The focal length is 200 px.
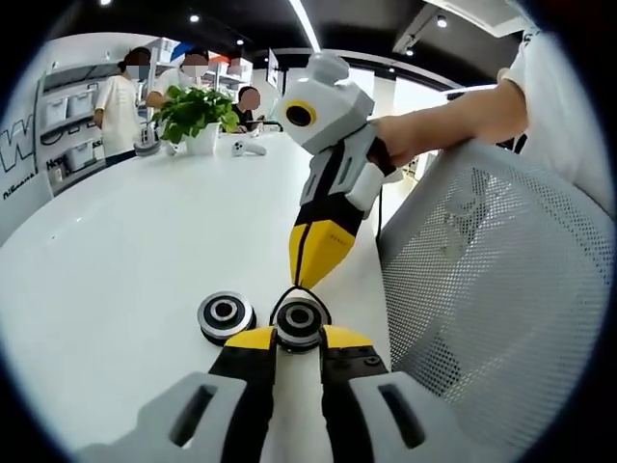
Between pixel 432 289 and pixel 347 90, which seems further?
pixel 432 289

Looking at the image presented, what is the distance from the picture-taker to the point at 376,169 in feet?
0.431

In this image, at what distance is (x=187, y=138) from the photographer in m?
0.637

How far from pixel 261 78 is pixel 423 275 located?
5.993m

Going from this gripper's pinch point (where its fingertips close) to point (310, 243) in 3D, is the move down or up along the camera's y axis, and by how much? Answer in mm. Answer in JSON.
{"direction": "up", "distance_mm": 53}

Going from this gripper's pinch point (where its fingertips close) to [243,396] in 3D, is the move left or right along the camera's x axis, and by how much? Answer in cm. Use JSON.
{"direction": "left", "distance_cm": 2.2}

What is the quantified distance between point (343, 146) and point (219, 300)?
0.162 metres

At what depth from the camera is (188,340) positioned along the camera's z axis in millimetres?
121

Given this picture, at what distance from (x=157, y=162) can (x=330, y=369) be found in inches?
34.43

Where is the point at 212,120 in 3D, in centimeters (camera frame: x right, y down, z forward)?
(-34.5, -43.1, 62.0)

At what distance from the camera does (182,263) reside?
190mm

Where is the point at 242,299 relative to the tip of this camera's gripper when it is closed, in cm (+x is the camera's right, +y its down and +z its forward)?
(-5.0, -1.0, 2.8)

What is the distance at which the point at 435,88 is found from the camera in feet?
12.174

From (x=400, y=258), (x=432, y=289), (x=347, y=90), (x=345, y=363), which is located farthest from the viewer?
(x=400, y=258)

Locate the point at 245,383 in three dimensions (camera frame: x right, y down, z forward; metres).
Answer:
(-0.020, 0.049, 0.052)

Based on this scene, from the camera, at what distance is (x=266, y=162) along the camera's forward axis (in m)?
0.598

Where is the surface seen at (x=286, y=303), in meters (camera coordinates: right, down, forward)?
(-0.013, 0.052, 0.147)

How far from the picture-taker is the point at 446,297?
0.146m

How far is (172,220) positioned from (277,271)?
194 mm

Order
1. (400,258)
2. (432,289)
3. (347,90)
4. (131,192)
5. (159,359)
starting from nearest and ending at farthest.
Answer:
(159,359) → (347,90) → (432,289) → (400,258) → (131,192)

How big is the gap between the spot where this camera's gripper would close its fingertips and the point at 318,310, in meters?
0.029

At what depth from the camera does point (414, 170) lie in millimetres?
4279

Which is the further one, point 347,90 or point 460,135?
point 460,135

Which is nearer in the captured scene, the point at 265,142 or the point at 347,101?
the point at 347,101

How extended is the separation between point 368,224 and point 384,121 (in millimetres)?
167

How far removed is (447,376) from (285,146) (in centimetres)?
101.5

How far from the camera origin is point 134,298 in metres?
0.137
